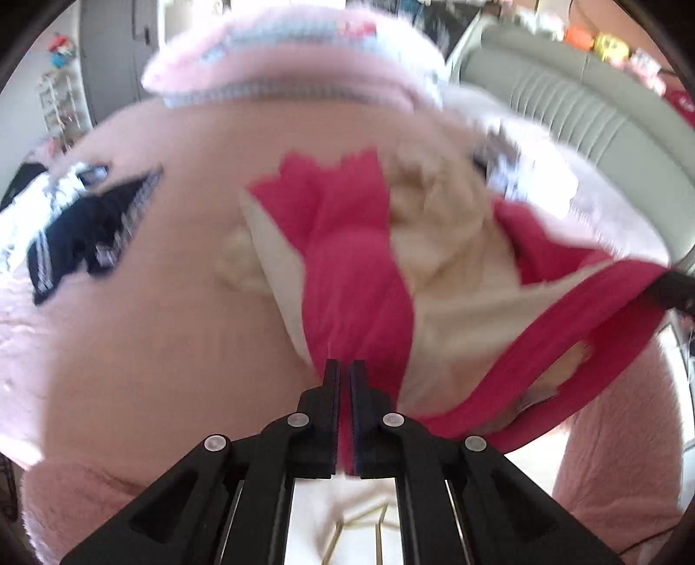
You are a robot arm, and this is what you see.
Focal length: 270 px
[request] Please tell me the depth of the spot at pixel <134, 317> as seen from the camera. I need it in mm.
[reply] 217 mm
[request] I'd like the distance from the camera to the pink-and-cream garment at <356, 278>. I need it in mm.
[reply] 179 mm
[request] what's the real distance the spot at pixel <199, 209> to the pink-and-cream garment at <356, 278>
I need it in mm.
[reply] 268 mm
